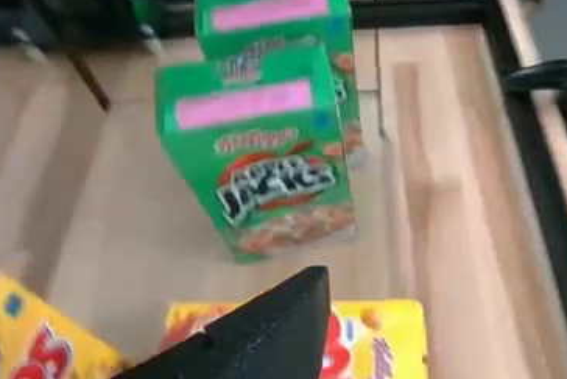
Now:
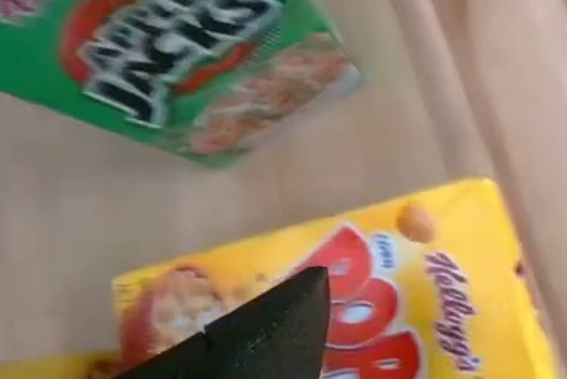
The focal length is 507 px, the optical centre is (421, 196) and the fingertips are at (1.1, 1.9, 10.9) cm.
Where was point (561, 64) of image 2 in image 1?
[478, 261]
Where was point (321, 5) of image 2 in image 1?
[351, 186]
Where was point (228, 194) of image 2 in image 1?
[242, 282]
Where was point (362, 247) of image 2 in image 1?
[339, 322]
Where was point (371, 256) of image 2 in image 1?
[341, 330]
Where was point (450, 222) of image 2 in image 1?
[391, 321]
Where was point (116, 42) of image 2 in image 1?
[250, 173]
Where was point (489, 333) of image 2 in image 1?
out of view
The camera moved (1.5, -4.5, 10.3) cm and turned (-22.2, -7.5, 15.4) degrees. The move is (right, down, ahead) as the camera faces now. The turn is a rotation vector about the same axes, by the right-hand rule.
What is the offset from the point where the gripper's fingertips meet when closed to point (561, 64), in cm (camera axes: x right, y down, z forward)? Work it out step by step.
Match in image 1: (478, 261)
Lens distortion: small
With the camera's turn undone = (478, 261) rotated by (22.2, 7.5, -15.4) degrees = (538, 34)
Parallax in y = 34 - 64 = -30 px
Pixels from centre = 34 - 196 = -162 px
Depth = (focal length * move down - pixels from centre * move ahead) / parallax = (507 * (-4.5) - (-162) * 10.3) / (-30) = (-2281.5 - (-1668.6)) / (-30) = -612.9 / (-30) = 20.4 cm
Right of the camera = (x - centre x) * depth / focal length = (561 - 421) * 20.4 / 507 = 5.6 cm
Down from the camera = (y - centre y) * depth / focal length = (64 - 196) * 20.4 / 507 = -5.3 cm
From the fingertips = (right, down, depth) - fingertips = (5.6, -5.3, 20.4) - (1.1, 1.9, 10.9) = (4.5, -7.2, 9.5) cm
Would closing now pinch that exact spot? no
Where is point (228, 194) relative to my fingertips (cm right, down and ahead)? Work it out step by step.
Match in image 1: (242, 282)
Lens distortion: small
With the camera's turn undone = (242, 282) rotated by (22.2, 7.5, -15.4) degrees = (316, 120)
Parallax in x = 316 - 228 = 88 px
Pixels from centre = 316 - 421 = -105 px
Depth = (focal length * move right - pixels from centre * move ahead) / parallax = (507 * 1.5 - (-105) * 10.3) / 88 = (760.5 - (-1081.5)) / 88 = 1842 / 88 = 20.9 cm
Right of the camera = (x - centre x) * depth / focal length = (228 - 421) * 20.9 / 507 = -8.0 cm
Down from the camera = (y - centre y) * depth / focal length = (194 - 196) * 20.9 / 507 = -0.1 cm
From the fingertips = (right, down, depth) - fingertips = (-8.0, -0.1, 20.9) - (1.1, 1.9, 10.9) = (-9.1, -2.0, 10.0) cm
Would closing now pinch that exact spot? no
